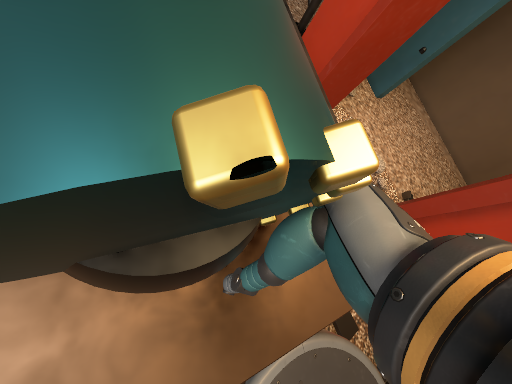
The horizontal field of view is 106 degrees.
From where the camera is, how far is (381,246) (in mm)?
69

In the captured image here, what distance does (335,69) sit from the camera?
76.8 centimetres

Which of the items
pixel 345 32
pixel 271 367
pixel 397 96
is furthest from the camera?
pixel 397 96

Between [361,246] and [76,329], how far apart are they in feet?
0.690

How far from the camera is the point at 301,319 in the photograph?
22.1cm

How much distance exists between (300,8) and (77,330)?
190.1cm

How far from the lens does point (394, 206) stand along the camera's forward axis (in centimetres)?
8.6

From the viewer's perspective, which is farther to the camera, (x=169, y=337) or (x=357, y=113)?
(x=357, y=113)

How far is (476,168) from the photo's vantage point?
1.487 m

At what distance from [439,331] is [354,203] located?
4.9cm

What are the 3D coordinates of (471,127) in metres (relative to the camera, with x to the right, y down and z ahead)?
(1.652, -0.494, 1.477)

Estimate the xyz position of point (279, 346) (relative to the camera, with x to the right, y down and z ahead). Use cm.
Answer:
(2.5, 16.2, 20.2)

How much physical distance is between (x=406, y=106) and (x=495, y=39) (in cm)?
60.1

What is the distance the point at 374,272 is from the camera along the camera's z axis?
0.066m

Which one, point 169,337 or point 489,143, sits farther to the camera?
point 489,143

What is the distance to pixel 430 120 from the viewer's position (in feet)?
5.468

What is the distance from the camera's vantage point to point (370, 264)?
6.8cm

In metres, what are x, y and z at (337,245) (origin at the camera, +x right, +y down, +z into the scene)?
(0.034, 0.022, 0.080)

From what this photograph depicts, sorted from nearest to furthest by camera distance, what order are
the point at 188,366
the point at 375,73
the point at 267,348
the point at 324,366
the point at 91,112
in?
the point at 91,112 < the point at 188,366 < the point at 267,348 < the point at 324,366 < the point at 375,73

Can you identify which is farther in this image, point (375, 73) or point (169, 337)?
point (375, 73)

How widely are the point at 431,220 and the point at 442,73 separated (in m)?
1.741

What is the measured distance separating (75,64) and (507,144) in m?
2.232

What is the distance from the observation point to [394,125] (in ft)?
4.491
